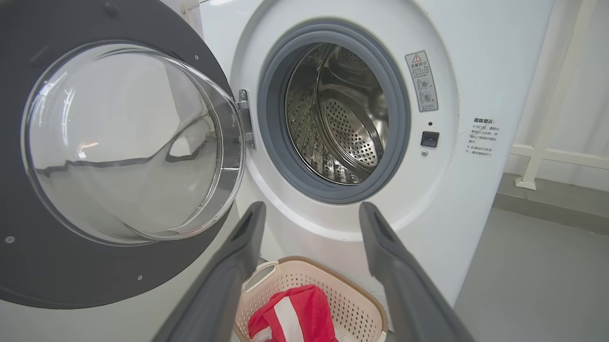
Q: Please verify whether the lens is less than 30 centimeters from the drum at (x=343, y=117).
1: No 2: Yes
A: 1
Q: What's nearer the camera in this picture, the spot at pixel (x=122, y=305) or the spot at pixel (x=335, y=191)?
1: the spot at pixel (x=122, y=305) 2: the spot at pixel (x=335, y=191)
A: 2
Q: Seen from the camera, which is farther off, the spot at pixel (x=448, y=98) or the spot at pixel (x=322, y=298)?
1: the spot at pixel (x=322, y=298) 2: the spot at pixel (x=448, y=98)
A: 1
Q: I'd like the distance from the camera to the spot at pixel (x=299, y=159).
1: 61.4 centimeters 2: 128.1 centimeters
A: 1
Q: If I'm looking through this camera, how far away is the spot at pixel (x=252, y=13)?
1: 23.3 centimeters 2: 42.9 centimeters 3: 12.7 centimeters
A: 2
